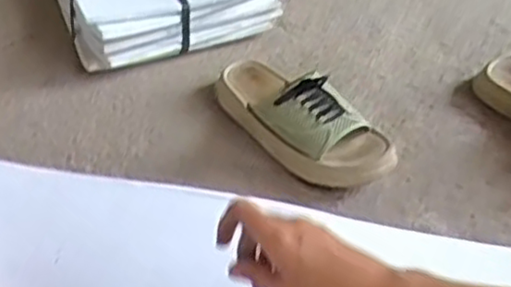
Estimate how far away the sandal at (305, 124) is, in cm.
80.1
